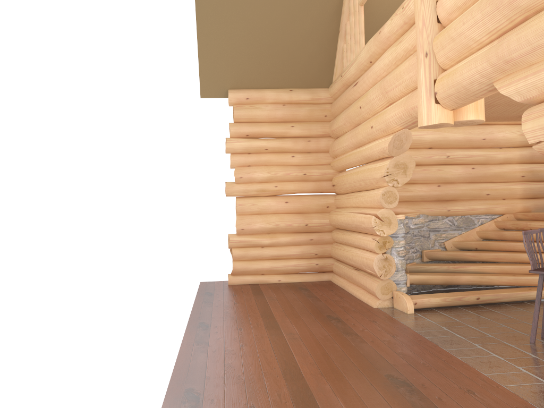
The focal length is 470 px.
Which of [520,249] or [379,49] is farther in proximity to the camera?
[520,249]

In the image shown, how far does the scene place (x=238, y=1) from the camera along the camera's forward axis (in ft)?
30.9

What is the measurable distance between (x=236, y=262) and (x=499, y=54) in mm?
7489

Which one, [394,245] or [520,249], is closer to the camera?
[394,245]

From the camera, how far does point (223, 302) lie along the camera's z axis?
8607mm

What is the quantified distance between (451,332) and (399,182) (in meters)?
2.47

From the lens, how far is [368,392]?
4229mm

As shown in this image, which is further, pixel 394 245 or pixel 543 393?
pixel 394 245

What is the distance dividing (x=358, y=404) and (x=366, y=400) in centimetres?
11

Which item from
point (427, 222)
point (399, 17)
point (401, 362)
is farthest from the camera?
point (427, 222)

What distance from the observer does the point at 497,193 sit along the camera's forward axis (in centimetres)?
917

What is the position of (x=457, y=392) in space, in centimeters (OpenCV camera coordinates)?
(163, 167, 416)

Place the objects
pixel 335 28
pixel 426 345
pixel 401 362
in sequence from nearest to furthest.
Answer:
pixel 401 362
pixel 426 345
pixel 335 28

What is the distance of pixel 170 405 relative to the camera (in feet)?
13.4

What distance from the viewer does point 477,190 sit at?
30.0 feet

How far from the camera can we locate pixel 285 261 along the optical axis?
10683mm

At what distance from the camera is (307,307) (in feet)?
25.9

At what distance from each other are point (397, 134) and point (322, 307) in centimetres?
308

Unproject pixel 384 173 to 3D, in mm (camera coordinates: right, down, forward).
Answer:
(1760, -479, 7380)

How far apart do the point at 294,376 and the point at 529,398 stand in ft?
6.82

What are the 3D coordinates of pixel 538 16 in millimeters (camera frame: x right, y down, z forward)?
(2071, -1453, 3655)

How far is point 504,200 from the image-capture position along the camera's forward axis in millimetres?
9241

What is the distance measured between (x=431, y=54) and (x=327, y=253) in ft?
19.8
